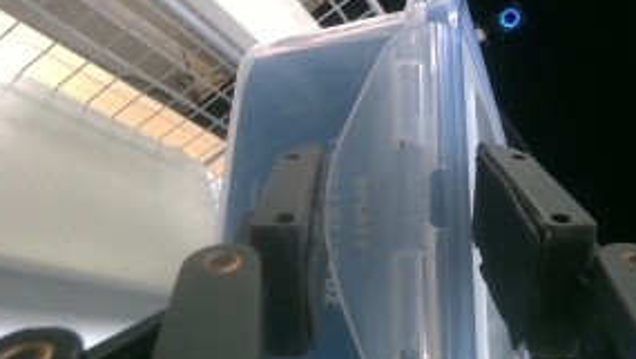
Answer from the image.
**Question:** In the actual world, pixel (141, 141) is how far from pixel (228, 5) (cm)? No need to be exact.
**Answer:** It comes to 27 cm.

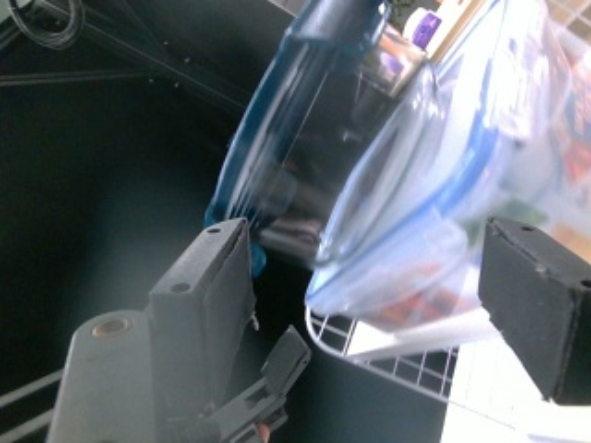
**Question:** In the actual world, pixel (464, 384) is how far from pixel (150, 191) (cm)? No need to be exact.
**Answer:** It comes to 120 cm.

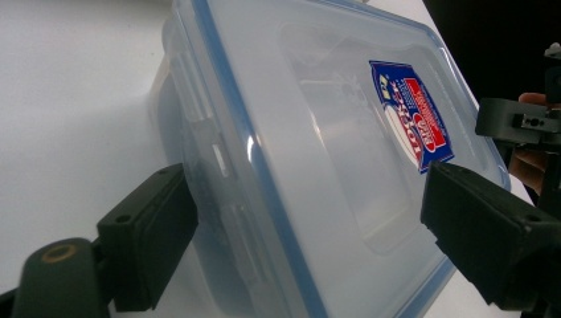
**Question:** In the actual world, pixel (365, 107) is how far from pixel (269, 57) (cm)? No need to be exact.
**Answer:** It comes to 4 cm.

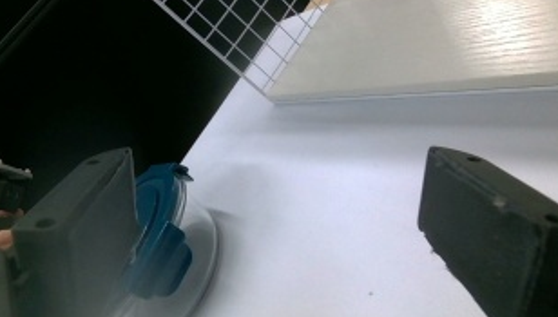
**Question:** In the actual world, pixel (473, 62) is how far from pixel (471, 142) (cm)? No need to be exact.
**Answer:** It comes to 5 cm.

